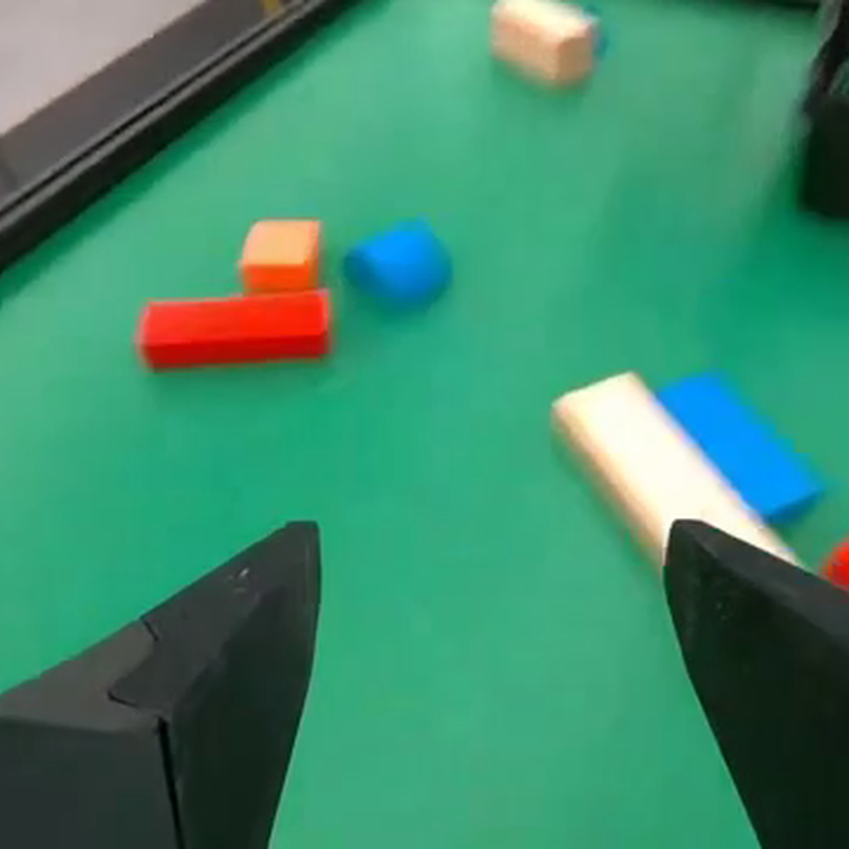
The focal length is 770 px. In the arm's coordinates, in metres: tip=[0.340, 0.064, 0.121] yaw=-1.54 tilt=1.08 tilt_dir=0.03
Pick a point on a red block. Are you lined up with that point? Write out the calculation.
Red block: at (237, 328)
Going straight down, the gripper lands at: (468, 819)
Error right in the picture: about -0.086 m
Error up in the picture: about 0.176 m
Picture right, in the arm's axes = (cos(yaw), sin(yaw)) = (cos(-1.54), sin(-1.54)) = (0.031, -1.000)
Picture up, in the arm's axes = (-sin(yaw), cos(yaw)) = (1.000, 0.031)
Move = error right * picture right + error up * picture up = -0.086 * (0.031, -1.000) + 0.176 * (1.000, 0.031) = (0.173, 0.091) m
Goal = tip + move = (0.340, 0.064) + (0.173, 0.091) = (0.513, 0.155) m
Length of the move = sqrt(0.173^2 + 0.091^2) = 0.195 m
Lined up (within 0.02 m)? 0.195 >= 0.02, so no
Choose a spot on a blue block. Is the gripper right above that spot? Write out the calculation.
Blue block: at (765, 472)
Going straight down, the gripper lands at: (468, 819)
Error right in the picture: about 0.101 m
Error up in the picture: about 0.100 m
Picture right, in the arm's axes = (cos(yaw), sin(yaw)) = (cos(-1.54), sin(-1.54)) = (0.031, -1.000)
Picture up, in the arm's axes = (-sin(yaw), cos(yaw)) = (1.000, 0.031)
Move = error right * picture right + error up * picture up = 0.101 * (0.031, -1.000) + 0.100 * (1.000, 0.031) = (0.103, -0.098) m
Goal = tip + move = (0.340, 0.064) + (0.103, -0.098) = (0.443, -0.034) m
Length of the move = sqrt(0.103^2 + (-0.098)^2) = 0.142 m
Lined up (within 0.02 m)? 0.142 >= 0.02, so no
